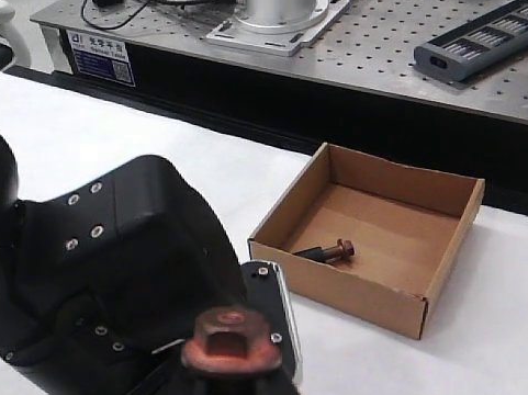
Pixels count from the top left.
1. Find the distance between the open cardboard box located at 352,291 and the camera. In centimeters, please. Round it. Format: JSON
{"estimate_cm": 42}
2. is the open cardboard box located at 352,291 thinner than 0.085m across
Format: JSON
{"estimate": false}
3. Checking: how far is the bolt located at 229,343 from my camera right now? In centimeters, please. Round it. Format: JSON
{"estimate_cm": 10}
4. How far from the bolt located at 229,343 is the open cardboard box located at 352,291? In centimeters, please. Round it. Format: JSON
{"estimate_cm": 34}
